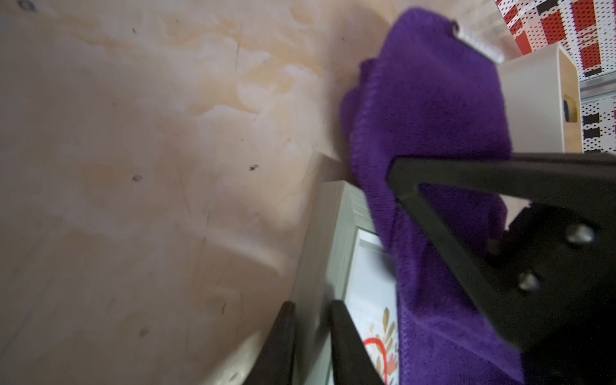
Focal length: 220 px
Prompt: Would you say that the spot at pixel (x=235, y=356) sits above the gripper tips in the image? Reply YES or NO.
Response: NO.

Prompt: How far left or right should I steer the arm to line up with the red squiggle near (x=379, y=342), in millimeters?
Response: Something like 43 mm to the right.

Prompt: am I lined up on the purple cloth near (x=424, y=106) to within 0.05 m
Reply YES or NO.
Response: NO

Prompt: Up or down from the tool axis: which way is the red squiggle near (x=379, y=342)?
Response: To aim directly at the red squiggle near (x=379, y=342), the end effector must shift, in its own frame, down.

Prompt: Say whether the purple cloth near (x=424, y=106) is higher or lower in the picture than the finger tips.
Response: In the picture, the purple cloth near (x=424, y=106) appears higher than the finger tips.

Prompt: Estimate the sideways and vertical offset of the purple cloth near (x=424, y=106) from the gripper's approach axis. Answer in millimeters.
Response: The gripper should go 52 mm to the right and 76 mm up.

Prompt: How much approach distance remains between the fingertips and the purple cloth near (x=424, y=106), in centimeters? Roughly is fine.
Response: 4 cm more.

